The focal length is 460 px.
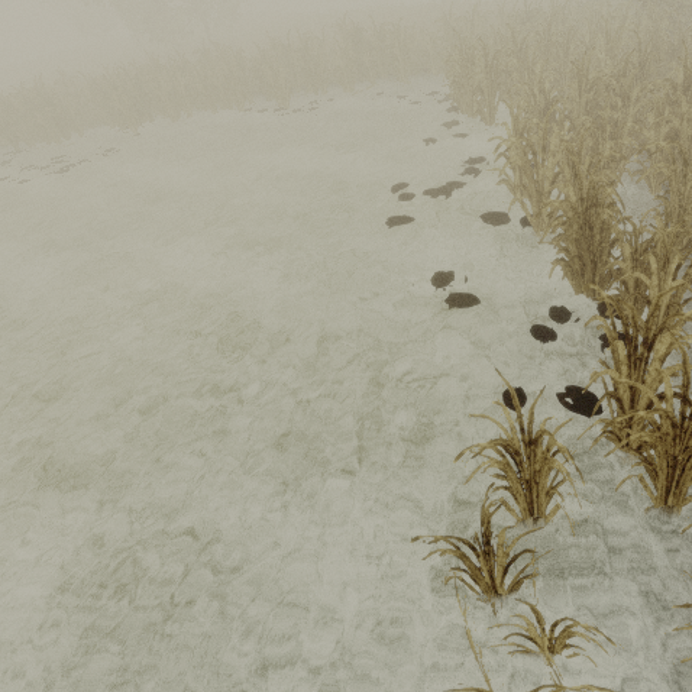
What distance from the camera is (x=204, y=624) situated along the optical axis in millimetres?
4345

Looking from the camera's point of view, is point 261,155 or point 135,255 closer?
point 135,255

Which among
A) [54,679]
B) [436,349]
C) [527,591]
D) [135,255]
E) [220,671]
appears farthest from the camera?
[135,255]

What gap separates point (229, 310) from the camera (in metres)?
8.12

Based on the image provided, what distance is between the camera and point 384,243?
8668mm

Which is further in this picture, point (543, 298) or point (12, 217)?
point (12, 217)

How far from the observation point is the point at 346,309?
24.3ft

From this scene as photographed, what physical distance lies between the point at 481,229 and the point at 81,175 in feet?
43.8

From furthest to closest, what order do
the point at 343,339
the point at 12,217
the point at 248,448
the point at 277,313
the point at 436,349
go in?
the point at 12,217 → the point at 277,313 → the point at 343,339 → the point at 436,349 → the point at 248,448

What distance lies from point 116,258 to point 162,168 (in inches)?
212

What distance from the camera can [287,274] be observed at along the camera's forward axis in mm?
8603

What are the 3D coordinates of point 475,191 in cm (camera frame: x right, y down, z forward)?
(274, -324, 944)

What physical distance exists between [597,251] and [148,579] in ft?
20.0

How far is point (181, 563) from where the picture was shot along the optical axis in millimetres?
4850

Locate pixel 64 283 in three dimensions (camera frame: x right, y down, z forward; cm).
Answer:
(-570, -130, 1010)

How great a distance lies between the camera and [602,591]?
3.51 meters

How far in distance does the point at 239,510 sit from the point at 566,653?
132 inches

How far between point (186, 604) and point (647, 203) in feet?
28.3

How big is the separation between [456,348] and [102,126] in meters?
20.1

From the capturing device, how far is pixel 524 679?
130 inches

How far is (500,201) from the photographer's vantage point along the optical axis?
8.87 meters

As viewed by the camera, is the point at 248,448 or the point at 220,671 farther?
the point at 248,448
